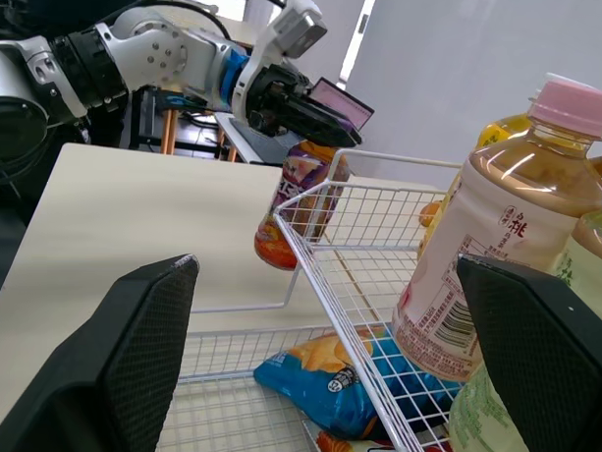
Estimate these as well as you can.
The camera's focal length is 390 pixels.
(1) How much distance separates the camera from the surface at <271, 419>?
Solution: 34.1cm
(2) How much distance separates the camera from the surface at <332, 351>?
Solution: 33.1cm
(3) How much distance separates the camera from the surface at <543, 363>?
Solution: 6.9cm
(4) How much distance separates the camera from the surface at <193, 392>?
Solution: 34.8cm
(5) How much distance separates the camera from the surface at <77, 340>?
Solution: 6.1cm
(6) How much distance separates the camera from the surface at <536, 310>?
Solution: 7.0cm
